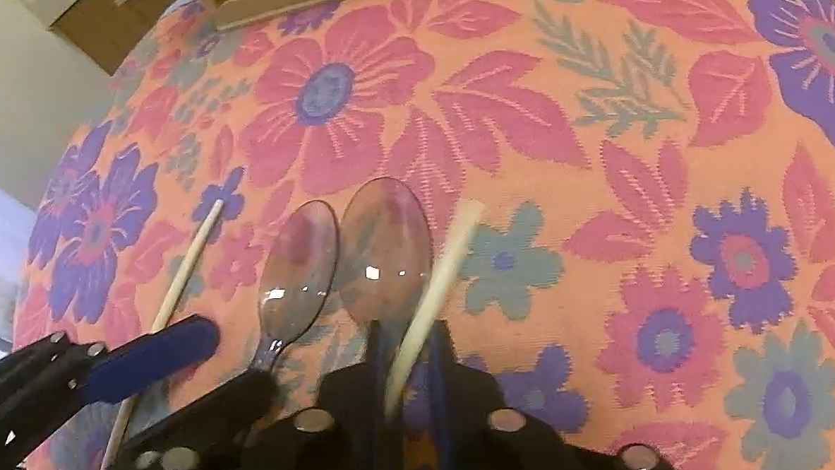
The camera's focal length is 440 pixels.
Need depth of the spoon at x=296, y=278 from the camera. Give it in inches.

6 in.

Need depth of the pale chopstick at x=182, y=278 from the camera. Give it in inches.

7 in.

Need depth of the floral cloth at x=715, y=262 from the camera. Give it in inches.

4 in.

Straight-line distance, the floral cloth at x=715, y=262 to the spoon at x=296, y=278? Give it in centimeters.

14 cm.

